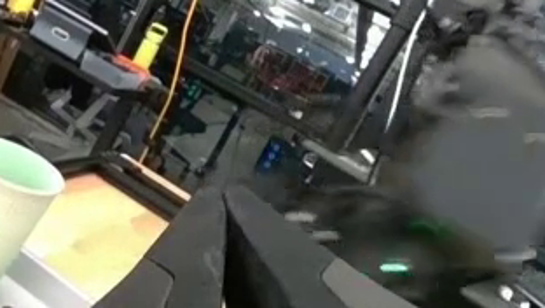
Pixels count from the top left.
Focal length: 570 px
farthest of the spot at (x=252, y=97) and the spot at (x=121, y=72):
spot at (x=252, y=97)
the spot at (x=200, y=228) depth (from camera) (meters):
0.08
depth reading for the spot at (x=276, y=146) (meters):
3.47
